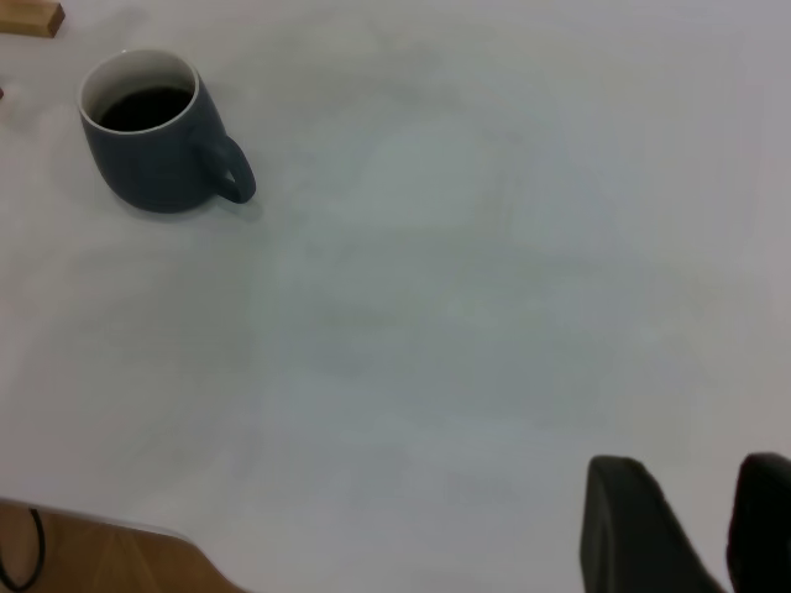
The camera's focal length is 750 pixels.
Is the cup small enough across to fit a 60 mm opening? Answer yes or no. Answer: no
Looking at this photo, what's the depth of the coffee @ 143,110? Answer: 573 mm
